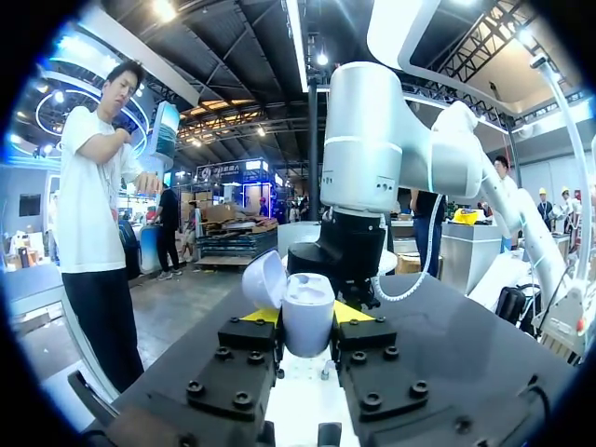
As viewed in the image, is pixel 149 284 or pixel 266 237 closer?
pixel 149 284

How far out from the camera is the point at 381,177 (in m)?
0.188

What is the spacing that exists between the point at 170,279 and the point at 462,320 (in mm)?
3035

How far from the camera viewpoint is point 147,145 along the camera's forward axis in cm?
243.5

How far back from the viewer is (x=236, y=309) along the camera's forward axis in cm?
42.1

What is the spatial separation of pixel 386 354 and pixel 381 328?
15 millimetres

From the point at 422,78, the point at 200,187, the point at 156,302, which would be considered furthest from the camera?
the point at 200,187

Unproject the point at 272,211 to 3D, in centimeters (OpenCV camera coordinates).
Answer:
(-89.1, -41.7, 500.5)

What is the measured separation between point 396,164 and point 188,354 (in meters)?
0.404

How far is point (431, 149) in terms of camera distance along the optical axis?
0.623 ft

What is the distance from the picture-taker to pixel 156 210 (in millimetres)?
2274

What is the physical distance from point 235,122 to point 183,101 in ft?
7.313

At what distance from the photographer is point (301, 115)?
4587 mm

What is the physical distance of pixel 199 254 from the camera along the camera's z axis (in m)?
2.862

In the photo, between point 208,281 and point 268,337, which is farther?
point 208,281

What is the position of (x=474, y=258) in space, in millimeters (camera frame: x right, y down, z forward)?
(1464, 266, 1233)

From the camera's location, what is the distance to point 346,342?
7.0 centimetres

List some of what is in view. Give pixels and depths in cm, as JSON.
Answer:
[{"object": "case", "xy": [307, 315], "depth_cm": 8.4}]
